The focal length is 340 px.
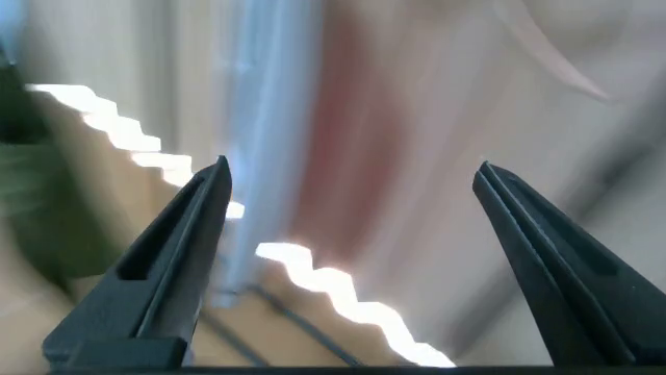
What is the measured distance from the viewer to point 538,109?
0.526 meters

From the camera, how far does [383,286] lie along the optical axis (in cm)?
93.1

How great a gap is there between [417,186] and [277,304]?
514 mm

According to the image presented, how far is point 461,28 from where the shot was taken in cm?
52.5

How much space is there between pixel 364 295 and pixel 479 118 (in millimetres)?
619

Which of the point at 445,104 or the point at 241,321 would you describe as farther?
the point at 241,321

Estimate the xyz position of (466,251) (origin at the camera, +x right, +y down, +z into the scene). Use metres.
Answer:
(0.293, 0.134, 0.728)

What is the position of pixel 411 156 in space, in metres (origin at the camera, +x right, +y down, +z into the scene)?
(0.162, -0.066, 0.681)

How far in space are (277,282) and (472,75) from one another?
73.9 centimetres

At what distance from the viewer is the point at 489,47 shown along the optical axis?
519 mm

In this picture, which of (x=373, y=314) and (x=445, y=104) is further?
(x=373, y=314)

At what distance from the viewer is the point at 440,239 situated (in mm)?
747

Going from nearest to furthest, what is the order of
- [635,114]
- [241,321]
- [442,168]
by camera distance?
[635,114], [442,168], [241,321]

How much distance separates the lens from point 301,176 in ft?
2.790

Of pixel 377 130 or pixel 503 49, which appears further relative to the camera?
pixel 377 130

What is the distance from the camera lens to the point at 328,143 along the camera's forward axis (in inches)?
29.63

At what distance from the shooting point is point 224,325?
866 mm

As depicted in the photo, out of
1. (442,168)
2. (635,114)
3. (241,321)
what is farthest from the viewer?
(241,321)

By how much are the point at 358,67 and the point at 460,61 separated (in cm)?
18.4

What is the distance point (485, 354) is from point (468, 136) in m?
0.608

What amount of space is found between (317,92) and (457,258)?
1.554ft

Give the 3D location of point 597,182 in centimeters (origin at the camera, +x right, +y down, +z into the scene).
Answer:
(42.8, -1.1, 53.4)

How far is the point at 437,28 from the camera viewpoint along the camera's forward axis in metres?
0.542
